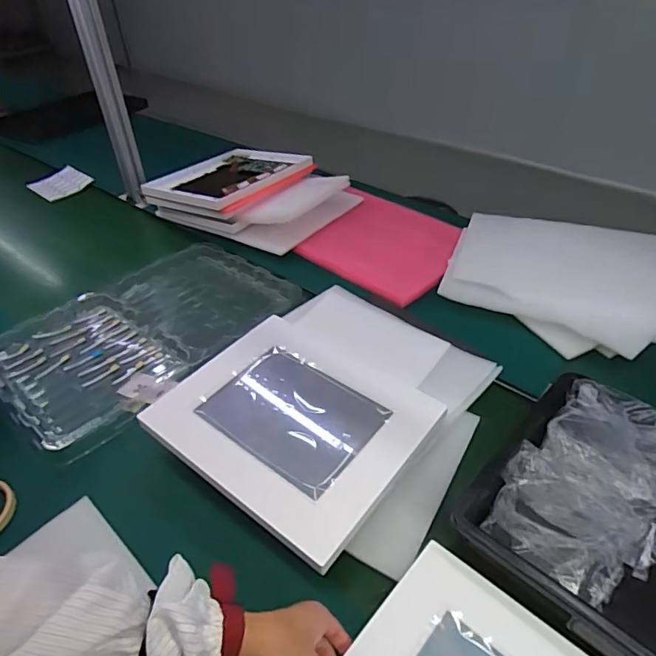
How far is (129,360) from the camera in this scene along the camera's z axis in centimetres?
79.5

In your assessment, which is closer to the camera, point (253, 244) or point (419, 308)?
point (419, 308)

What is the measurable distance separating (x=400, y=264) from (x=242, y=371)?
0.409m

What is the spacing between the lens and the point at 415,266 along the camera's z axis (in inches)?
36.85

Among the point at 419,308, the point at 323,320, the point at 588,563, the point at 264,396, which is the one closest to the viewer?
the point at 588,563

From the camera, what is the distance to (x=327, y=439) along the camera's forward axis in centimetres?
59.8

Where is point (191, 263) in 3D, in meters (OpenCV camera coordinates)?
(-0.281, -0.133, 1.029)

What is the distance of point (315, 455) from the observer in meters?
0.577

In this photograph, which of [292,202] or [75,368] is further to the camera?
[292,202]

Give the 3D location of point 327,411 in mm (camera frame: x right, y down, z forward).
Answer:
(0, 105, 630)

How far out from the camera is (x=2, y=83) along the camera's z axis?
1897 millimetres

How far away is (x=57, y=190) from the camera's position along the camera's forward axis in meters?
1.306

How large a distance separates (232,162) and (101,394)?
2.264 feet

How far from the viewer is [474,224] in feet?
3.396

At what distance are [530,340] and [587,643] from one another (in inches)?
17.62

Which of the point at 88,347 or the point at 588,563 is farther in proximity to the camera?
the point at 88,347

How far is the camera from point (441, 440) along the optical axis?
625 mm

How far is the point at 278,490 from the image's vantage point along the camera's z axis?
21.35 inches

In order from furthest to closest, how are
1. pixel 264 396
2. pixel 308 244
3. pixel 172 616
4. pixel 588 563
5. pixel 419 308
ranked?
pixel 308 244 > pixel 419 308 > pixel 264 396 > pixel 588 563 > pixel 172 616

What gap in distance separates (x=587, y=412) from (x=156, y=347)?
628 mm

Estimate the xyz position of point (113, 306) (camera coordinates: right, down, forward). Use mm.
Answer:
(-377, -37, 876)

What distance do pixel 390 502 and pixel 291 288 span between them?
0.454 meters

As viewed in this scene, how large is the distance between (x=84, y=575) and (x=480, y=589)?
364 mm
